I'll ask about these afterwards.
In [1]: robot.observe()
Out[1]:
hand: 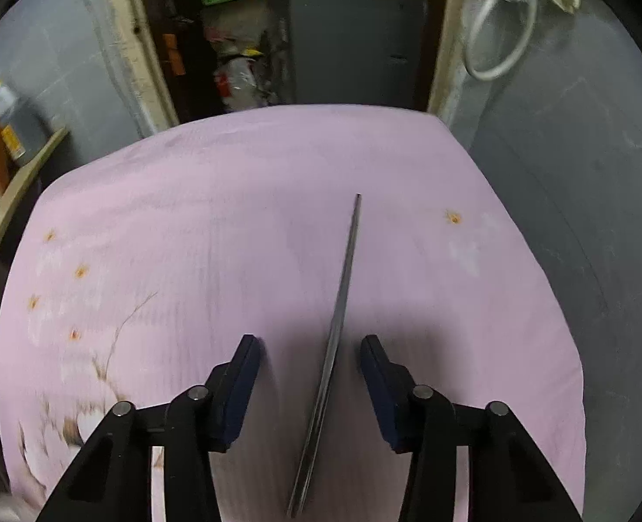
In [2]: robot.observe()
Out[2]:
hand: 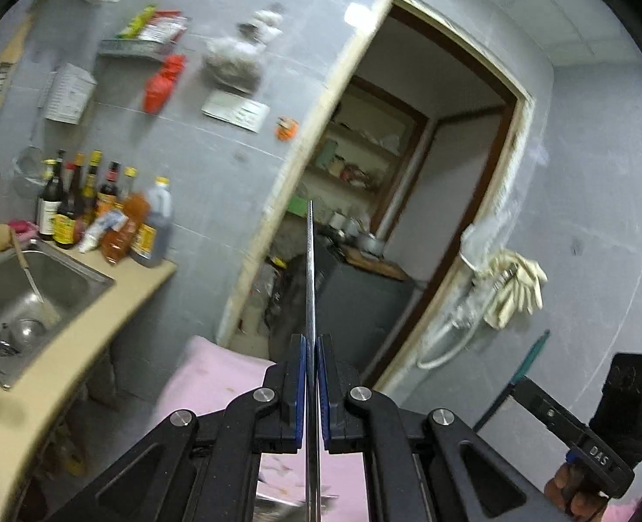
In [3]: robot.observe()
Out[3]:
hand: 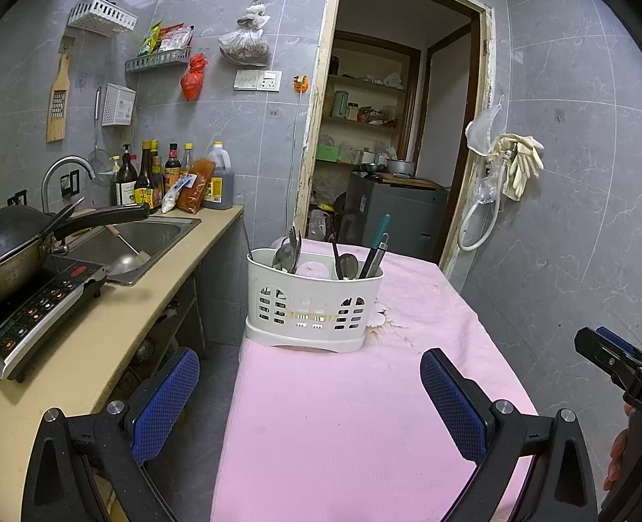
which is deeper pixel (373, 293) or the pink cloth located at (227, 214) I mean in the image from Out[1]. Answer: I'd go with the pink cloth located at (227, 214).
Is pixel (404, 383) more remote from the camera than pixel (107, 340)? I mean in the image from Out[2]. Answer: yes
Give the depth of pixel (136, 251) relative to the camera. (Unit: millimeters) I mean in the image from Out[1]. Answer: I'd estimate 146 millimeters.
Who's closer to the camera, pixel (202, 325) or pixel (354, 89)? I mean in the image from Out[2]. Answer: Should be pixel (202, 325).
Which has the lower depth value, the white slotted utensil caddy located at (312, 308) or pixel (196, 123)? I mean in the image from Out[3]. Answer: The white slotted utensil caddy located at (312, 308) is closest.
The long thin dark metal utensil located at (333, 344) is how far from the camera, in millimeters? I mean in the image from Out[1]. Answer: Roughly 123 millimeters.
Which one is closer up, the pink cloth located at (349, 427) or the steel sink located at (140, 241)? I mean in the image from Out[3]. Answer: It looks like the pink cloth is nearer.
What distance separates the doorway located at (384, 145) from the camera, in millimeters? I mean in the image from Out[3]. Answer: It's 2122 millimeters away.
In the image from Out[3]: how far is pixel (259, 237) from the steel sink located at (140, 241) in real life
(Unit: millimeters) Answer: Somewhere around 475 millimeters.
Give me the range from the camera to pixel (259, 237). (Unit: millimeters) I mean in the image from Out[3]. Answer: 1066 millimeters from the camera.
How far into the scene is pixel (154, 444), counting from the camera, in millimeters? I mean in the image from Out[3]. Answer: Approximately 59 millimeters.
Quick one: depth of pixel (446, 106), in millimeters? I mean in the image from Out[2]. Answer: 1608 millimeters from the camera.
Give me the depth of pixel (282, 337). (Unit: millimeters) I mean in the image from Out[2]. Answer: About 1569 millimeters from the camera.
